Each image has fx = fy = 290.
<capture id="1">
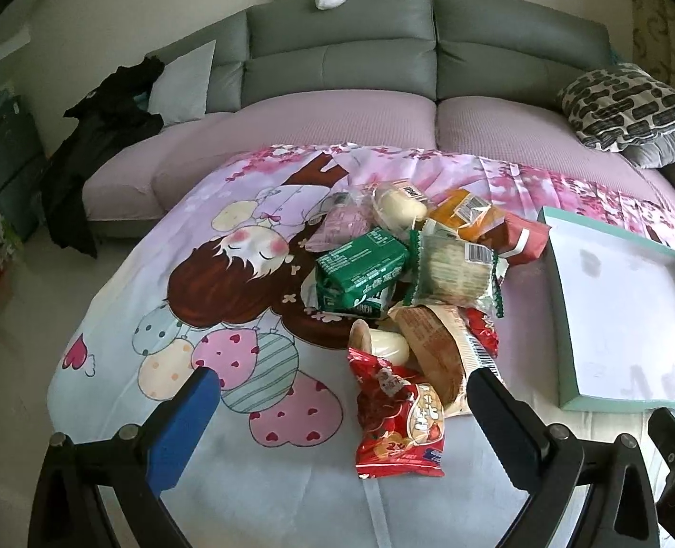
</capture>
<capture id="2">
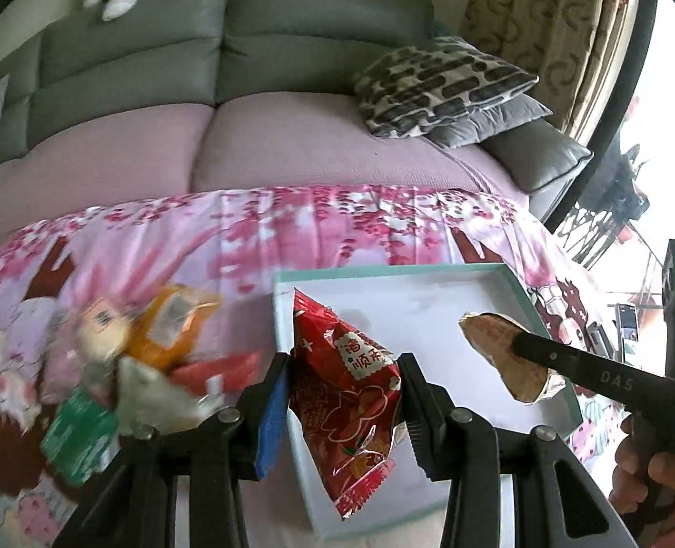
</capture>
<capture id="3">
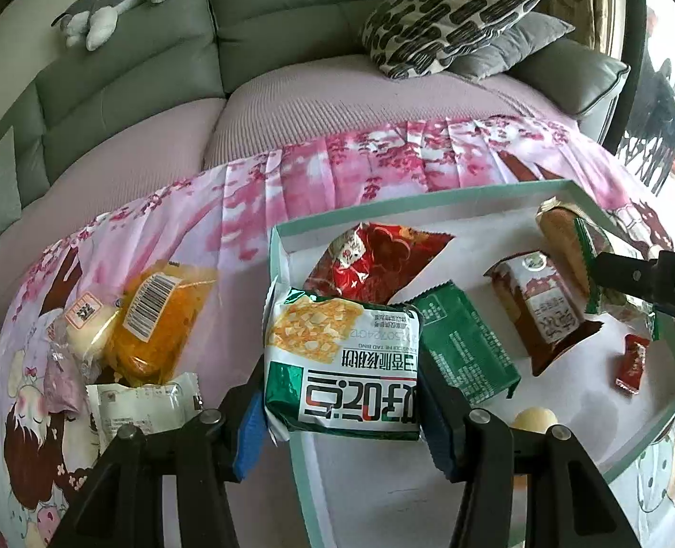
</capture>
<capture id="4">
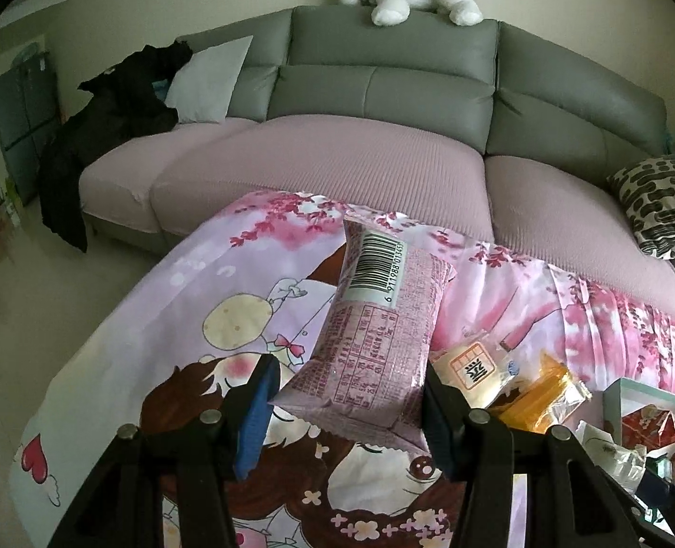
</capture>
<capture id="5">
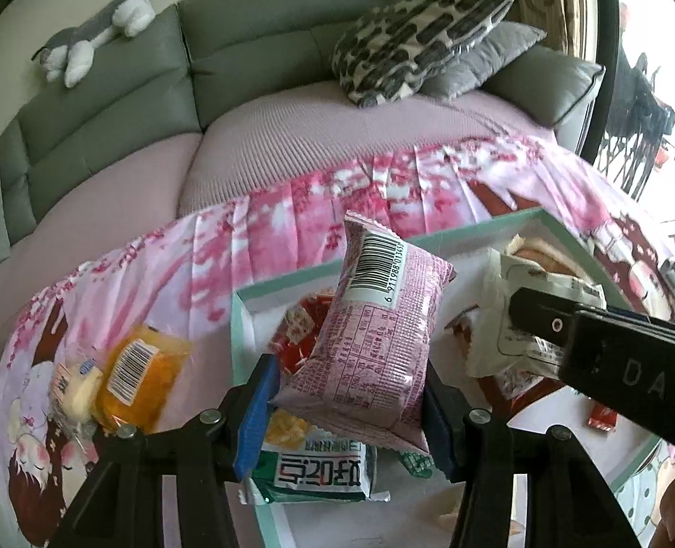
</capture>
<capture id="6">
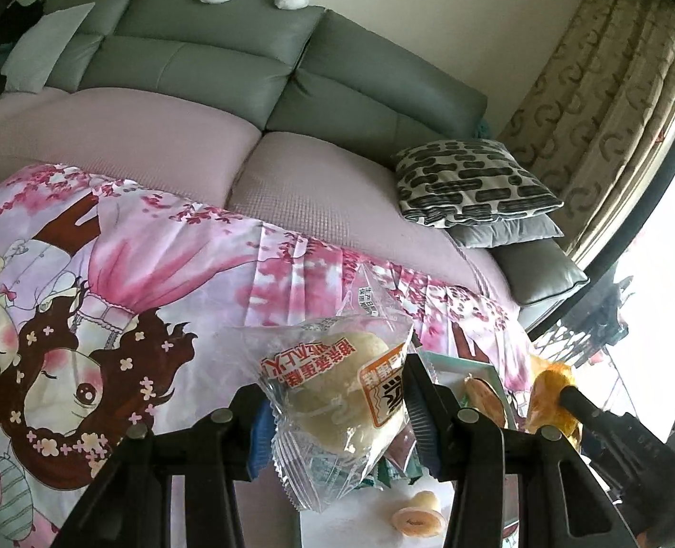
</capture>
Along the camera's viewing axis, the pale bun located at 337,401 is 10.0 cm out.
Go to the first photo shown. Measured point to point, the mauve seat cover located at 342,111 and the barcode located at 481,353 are 69.6 cm apart.
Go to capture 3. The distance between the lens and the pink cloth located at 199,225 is 26.8 cm.
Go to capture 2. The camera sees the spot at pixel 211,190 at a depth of 42.7 cm.
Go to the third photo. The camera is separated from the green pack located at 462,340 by 14.1 cm.
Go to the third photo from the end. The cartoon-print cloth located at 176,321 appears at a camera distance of 24.9 cm.
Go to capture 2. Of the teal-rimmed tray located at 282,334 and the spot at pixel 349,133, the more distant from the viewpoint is the spot at pixel 349,133.
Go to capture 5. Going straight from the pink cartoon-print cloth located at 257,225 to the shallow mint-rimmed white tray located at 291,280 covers 11.5 cm.
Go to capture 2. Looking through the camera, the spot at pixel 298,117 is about 59.3 cm away.
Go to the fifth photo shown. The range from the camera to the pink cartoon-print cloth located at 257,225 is 30.2 cm.
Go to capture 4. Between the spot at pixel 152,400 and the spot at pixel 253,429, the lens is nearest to the spot at pixel 253,429.
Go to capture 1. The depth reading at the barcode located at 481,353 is 17.6 cm.
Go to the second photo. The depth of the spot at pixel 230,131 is 54.7 cm.
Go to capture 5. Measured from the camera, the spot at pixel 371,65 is 45.3 cm away.
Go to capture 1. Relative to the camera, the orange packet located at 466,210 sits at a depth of 26.2 cm.
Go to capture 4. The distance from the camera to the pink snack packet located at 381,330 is 9.9 cm.
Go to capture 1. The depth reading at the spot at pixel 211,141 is 69.9 cm.
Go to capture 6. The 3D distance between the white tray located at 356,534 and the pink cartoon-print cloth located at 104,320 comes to 29.2 cm.
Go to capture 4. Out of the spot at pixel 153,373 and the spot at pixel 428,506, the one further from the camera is the spot at pixel 153,373.
